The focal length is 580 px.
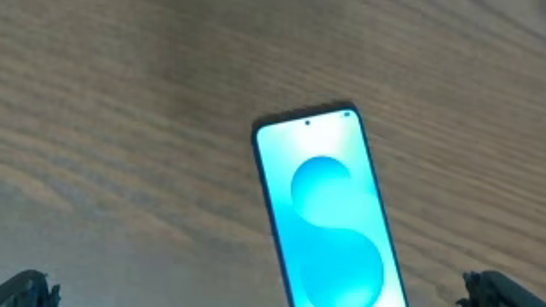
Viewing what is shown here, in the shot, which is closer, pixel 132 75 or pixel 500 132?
pixel 132 75

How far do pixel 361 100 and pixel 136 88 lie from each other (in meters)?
0.15

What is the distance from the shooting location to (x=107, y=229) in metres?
0.35

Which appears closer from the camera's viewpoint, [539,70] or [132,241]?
[132,241]

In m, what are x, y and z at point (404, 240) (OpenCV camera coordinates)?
(0.087, 0.057, 0.396)

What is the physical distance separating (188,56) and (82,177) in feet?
0.33

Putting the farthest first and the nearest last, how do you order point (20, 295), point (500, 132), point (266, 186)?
point (500, 132)
point (266, 186)
point (20, 295)

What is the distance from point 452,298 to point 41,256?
26.3 cm

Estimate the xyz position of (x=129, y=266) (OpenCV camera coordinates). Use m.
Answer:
(-0.085, 0.066, 0.346)

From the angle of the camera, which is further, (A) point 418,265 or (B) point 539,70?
(B) point 539,70

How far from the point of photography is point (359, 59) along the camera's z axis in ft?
1.32

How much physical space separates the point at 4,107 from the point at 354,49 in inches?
9.08

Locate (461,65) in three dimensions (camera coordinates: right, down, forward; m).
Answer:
(0.138, -0.065, 0.425)

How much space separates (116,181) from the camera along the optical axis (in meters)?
0.35

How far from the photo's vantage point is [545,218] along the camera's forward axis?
1.401 feet

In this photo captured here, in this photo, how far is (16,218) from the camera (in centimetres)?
33.3

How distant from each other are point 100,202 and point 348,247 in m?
0.15

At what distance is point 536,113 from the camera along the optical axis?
0.44 meters

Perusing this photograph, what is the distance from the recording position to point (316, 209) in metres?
0.37

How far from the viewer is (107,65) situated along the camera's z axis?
0.36 metres

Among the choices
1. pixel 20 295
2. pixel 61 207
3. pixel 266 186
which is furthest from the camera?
pixel 266 186

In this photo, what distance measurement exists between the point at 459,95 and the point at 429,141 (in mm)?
44

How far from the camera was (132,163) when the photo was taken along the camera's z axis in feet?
1.16
